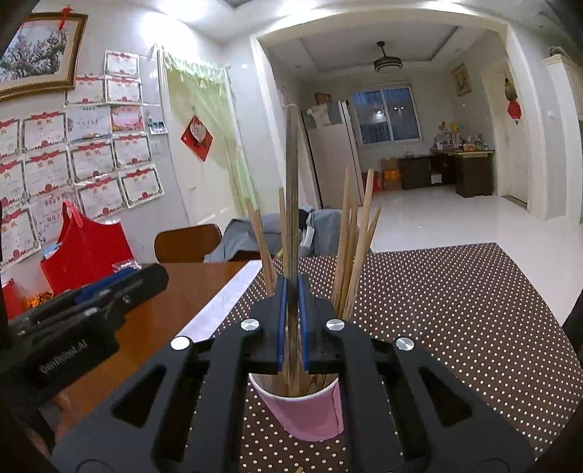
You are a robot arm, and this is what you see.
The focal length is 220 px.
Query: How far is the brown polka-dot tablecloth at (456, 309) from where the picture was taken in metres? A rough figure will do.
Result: roughly 0.3 m
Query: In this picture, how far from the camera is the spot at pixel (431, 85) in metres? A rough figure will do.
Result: roughly 3.0 m
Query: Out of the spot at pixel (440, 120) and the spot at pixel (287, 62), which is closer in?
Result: the spot at pixel (287, 62)
